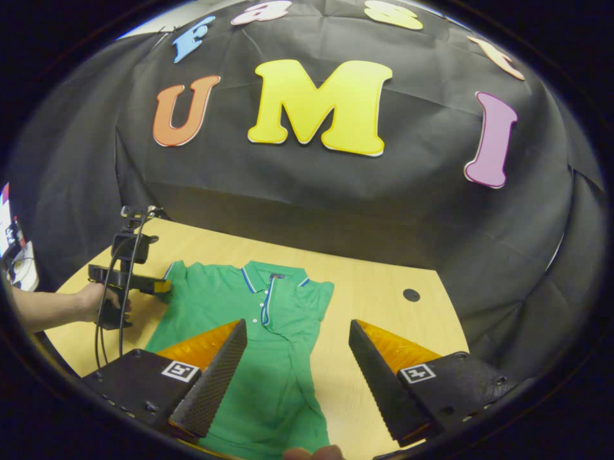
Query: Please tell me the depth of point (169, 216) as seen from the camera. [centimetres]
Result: 66.7 cm
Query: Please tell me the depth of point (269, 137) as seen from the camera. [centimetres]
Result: 46.0 cm
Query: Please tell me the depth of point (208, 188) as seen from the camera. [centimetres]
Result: 56.0 cm
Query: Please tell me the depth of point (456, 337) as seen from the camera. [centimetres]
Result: 33.3 cm
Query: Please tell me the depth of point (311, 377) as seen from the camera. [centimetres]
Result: 25.8 cm
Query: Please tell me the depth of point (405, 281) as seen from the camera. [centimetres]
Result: 53.5 cm
